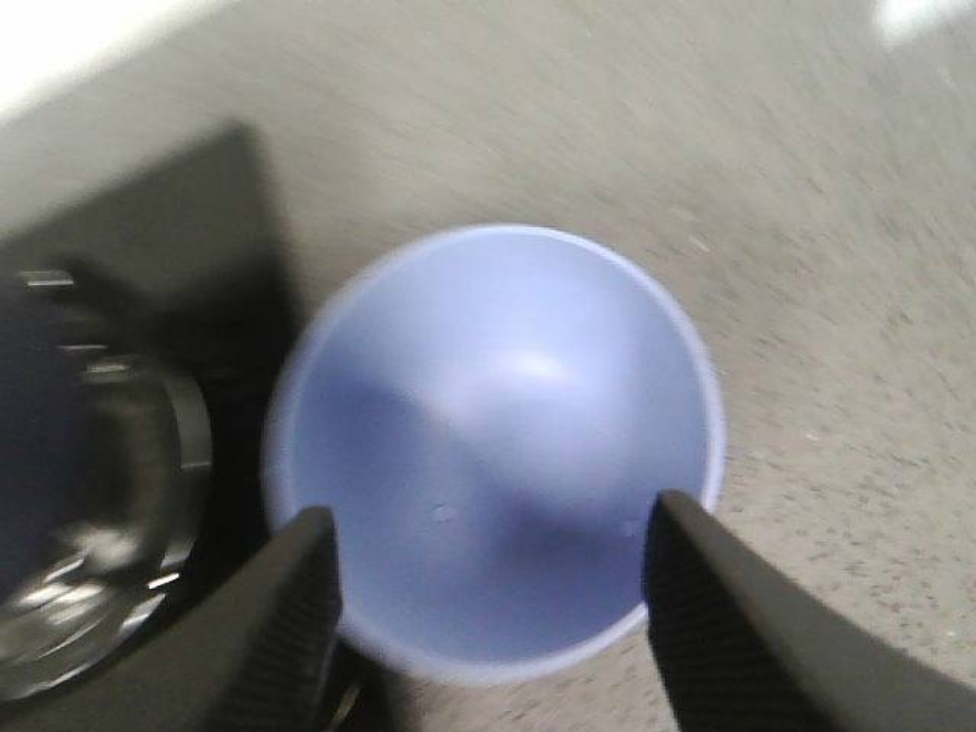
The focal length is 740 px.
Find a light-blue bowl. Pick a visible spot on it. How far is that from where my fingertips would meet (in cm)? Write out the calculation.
Where the fingertips would meet: at (498, 552), depth ≈ 11.7 cm
Light-blue bowl: at (493, 403), depth ≈ 31.1 cm
Ahead = object depth - fingertip depth = 31.1 - 11.7 = 19.4 cm
Right of the fingertips ≈ -0.1 cm
Down from the fingertips ≈ -1.0 cm
Distance = √(ahead² + right² + down²) = √(19.4² + (-0.1)² + (-1.0)²) = 19.4 cm
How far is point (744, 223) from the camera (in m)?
0.320
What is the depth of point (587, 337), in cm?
29.3
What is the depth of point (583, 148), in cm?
35.9
